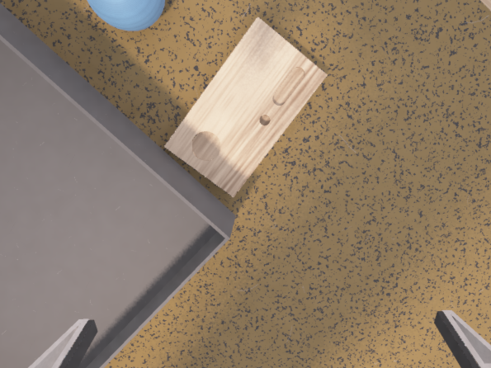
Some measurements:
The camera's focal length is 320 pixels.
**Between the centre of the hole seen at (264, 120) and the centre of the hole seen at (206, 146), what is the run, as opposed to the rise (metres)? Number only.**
0.05

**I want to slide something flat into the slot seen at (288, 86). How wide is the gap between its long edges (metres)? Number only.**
0.01

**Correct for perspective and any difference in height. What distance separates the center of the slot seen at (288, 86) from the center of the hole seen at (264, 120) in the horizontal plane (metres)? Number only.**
0.03

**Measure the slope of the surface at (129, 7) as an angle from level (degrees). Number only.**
50

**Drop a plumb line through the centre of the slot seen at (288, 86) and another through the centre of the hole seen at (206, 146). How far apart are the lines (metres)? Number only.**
0.07

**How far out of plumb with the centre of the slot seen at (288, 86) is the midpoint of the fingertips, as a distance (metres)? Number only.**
0.09

